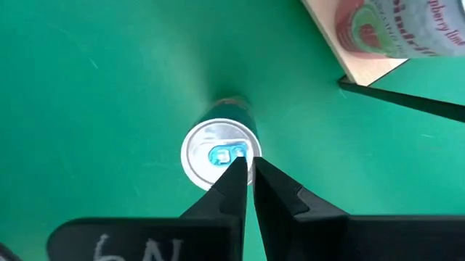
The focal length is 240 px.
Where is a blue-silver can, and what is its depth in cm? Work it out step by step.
Location: (221, 138)
Edges: (181, 149), (257, 138)
Span in pixels = √((257 - 181)² + (149 - 138)²) = 77 px
True span ≈ 4.9 cm
Distance from the camera = focal length × true span / span in pixels = 240 × 4.9 / 77 = 15.3 cm
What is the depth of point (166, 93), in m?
0.281
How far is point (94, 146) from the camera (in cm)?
30.1
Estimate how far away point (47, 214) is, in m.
0.331
